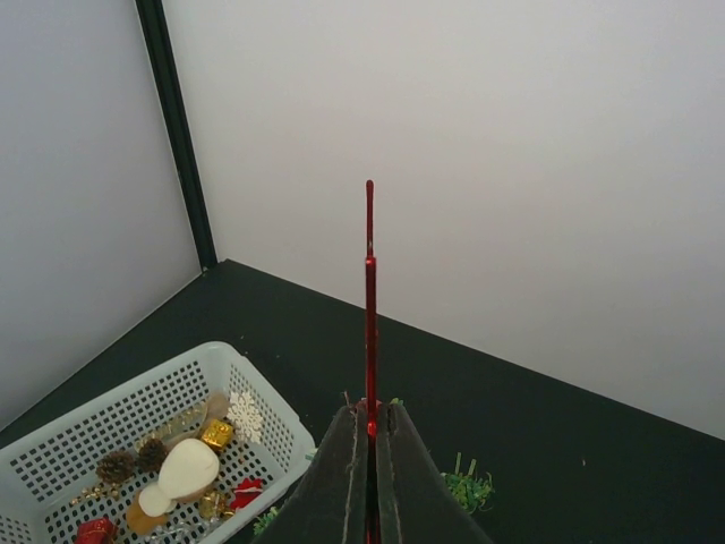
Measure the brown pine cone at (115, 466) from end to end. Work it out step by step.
True size: about 3.9 cm
Edge pixels: (115, 452), (115, 483)
Size in the image = 483 - 452 = 31 px
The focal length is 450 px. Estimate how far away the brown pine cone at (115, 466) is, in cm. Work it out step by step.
Depth = focal length * true size / size in the image = 450 * 3.9 / 31 = 56.6 cm
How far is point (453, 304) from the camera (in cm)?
78.0
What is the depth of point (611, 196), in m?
0.56
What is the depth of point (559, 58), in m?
0.50
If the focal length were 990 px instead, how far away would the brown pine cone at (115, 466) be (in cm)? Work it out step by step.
Depth = focal length * true size / size in the image = 990 * 3.9 / 31 = 124.5 cm
